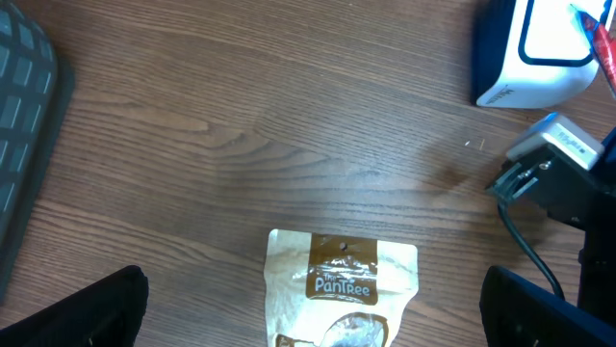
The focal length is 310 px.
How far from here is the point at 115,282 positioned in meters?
0.079

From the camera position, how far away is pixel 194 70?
335 millimetres

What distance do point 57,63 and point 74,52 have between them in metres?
0.024

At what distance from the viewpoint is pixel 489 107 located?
0.342m

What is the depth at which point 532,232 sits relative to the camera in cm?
33.7

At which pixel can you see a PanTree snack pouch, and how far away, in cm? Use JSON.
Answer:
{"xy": [343, 285], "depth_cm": 30.9}

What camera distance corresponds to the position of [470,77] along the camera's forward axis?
343 mm

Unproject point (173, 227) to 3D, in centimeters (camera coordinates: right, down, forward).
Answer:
(-14.2, 5.5, 32.5)

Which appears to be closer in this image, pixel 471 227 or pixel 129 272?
pixel 129 272

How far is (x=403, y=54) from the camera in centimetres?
34.3

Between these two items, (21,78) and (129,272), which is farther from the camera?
(21,78)

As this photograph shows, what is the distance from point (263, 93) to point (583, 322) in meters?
0.315

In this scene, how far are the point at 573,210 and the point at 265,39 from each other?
31.9cm

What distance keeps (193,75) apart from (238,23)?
7.5cm

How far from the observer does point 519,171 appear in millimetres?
228

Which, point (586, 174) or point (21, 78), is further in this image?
point (21, 78)

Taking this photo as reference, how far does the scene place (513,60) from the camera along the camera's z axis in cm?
28.0

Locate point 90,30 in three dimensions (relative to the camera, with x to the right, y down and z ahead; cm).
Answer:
(-23.7, -15.6, 33.4)
